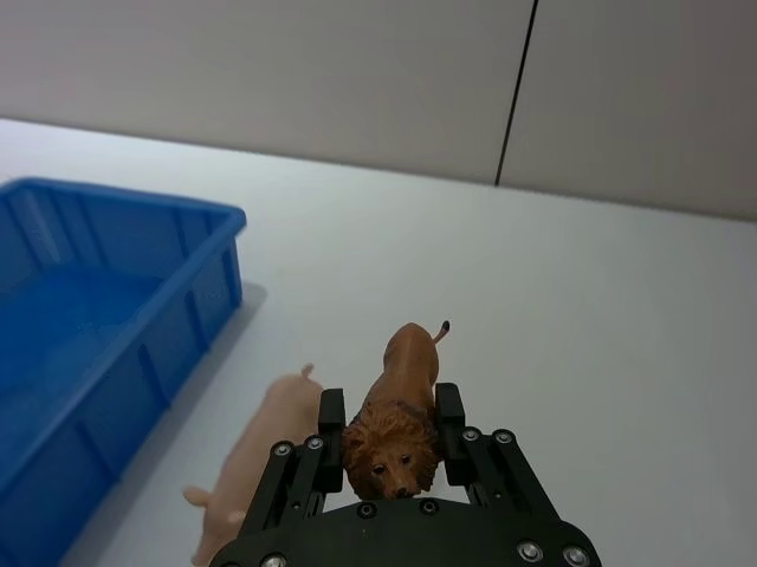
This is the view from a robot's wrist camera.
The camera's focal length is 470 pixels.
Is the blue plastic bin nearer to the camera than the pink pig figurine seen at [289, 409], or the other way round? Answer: pink pig figurine
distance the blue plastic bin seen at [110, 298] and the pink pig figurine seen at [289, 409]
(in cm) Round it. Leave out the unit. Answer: 21
